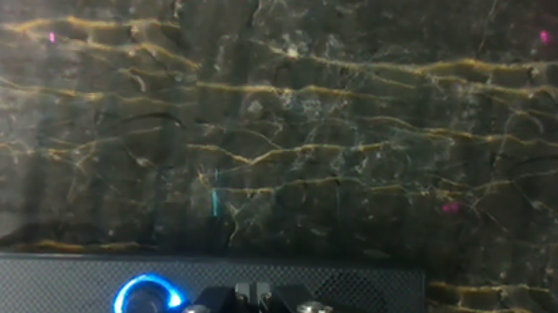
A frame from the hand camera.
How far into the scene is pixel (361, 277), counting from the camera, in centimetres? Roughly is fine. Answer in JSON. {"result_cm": 35}
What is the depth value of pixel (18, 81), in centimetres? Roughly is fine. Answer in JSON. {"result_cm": 38}
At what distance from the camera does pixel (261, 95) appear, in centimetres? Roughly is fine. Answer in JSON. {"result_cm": 39}
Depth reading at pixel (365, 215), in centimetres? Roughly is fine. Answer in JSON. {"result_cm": 40}
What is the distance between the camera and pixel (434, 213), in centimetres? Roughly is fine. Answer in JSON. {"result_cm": 40}
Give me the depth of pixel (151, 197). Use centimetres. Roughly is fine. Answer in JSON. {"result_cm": 39}
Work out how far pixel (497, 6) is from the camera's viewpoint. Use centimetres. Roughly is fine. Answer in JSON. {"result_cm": 39}
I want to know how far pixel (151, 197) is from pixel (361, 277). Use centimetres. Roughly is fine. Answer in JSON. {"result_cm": 14}
